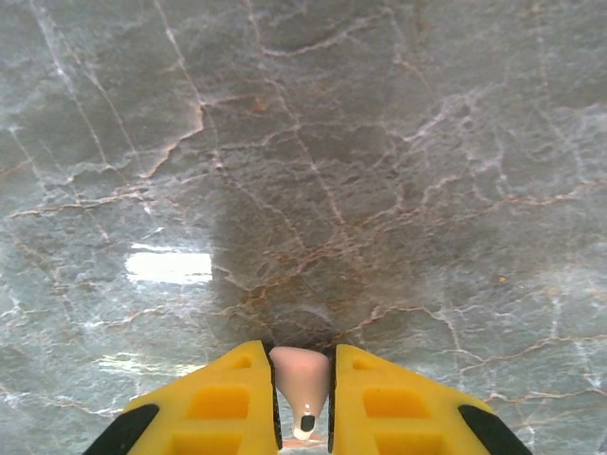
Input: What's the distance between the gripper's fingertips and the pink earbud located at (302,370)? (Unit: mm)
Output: 5 millimetres, roughly.
